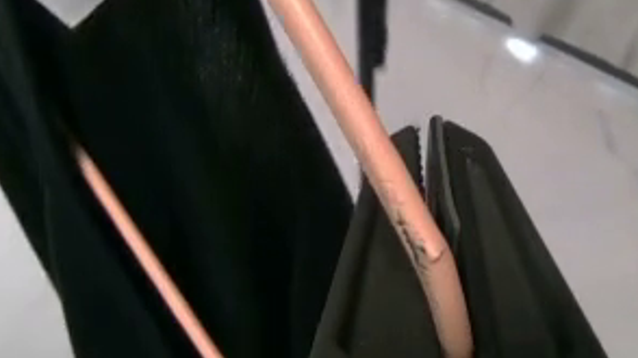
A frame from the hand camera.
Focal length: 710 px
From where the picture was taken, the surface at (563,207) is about 4.5 feet away.
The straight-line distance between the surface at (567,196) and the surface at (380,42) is 2.1 feet.
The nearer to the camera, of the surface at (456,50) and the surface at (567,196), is the surface at (567,196).
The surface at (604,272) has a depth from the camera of 4.2 feet.
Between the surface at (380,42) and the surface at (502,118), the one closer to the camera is the surface at (380,42).
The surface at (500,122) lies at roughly 5.0 feet from the camera.
